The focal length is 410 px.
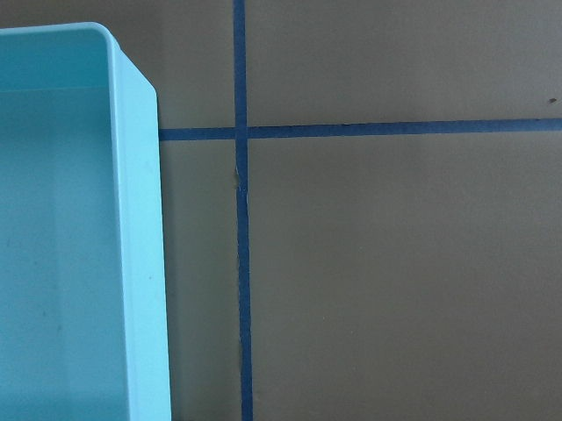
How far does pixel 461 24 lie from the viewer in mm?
340

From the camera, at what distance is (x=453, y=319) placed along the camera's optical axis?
351 millimetres

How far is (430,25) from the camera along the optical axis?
341 mm

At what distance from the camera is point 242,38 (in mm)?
346

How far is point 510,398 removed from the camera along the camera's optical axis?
1.157ft

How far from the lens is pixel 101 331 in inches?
14.00

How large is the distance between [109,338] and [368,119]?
0.294 m

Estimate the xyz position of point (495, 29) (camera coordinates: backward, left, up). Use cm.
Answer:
(-33.9, -17.9, 15.1)

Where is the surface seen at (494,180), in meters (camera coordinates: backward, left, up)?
(-0.345, -0.181, 0.025)

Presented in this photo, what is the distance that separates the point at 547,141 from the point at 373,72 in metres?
0.158

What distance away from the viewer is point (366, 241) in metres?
0.351

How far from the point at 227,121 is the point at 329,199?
111mm

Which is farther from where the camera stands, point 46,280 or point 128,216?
point 46,280

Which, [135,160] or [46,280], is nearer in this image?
[135,160]

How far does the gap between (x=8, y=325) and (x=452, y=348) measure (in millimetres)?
391

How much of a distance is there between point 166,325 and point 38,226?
14.2 cm

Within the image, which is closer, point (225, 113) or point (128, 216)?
point (128, 216)

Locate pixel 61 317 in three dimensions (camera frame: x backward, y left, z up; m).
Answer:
(-0.356, 0.194, -0.096)

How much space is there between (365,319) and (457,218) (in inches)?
4.61

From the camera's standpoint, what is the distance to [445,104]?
34.4 centimetres

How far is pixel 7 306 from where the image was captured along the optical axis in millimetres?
357
